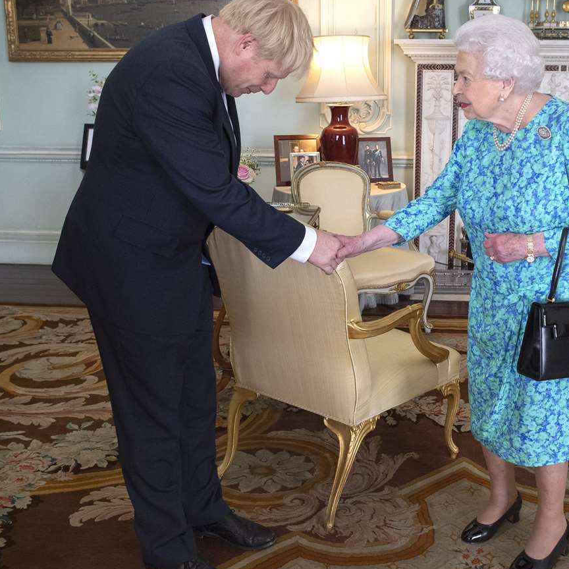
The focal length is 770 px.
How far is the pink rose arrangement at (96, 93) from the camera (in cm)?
534.0
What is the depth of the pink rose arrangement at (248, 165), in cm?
421.1
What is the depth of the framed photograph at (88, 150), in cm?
545.7
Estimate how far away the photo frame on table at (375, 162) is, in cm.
512.1
